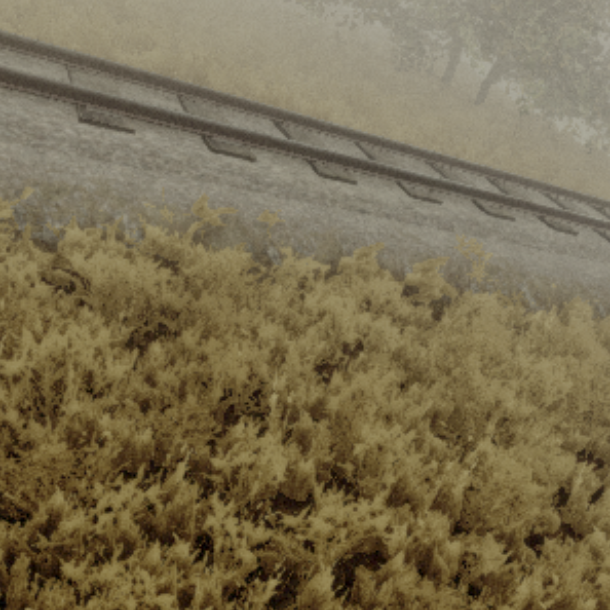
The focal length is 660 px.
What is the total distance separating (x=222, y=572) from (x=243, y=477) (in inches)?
25.1

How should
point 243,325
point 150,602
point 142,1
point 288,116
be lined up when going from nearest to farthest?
point 150,602 < point 243,325 < point 288,116 < point 142,1

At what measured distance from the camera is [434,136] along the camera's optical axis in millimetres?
14526

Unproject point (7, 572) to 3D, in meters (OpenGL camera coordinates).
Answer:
(-1.37, -1.26, -3.13)

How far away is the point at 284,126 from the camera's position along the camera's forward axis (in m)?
10.0

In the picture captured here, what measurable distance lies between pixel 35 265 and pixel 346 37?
74.8ft

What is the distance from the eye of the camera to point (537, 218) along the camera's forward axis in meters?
10.6

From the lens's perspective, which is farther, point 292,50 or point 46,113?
point 292,50

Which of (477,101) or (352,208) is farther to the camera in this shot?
(477,101)

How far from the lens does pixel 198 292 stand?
19.3ft

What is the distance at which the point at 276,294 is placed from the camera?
6.17 meters

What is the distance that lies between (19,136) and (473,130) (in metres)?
14.1

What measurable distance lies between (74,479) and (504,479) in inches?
106

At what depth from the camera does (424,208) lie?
9014 millimetres

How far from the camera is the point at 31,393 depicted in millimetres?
4081

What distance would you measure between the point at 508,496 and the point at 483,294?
3668 millimetres

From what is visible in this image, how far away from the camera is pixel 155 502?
3497 mm

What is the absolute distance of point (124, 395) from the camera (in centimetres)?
446

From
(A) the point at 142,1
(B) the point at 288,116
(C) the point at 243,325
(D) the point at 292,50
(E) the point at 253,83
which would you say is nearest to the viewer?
(C) the point at 243,325

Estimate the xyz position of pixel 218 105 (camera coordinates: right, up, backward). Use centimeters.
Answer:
(-113, 272, -975)

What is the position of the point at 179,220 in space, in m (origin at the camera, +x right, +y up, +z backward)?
(-1.16, 0.77, -6.67)

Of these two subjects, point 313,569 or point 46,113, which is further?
point 46,113

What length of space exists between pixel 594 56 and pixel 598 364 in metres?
18.2
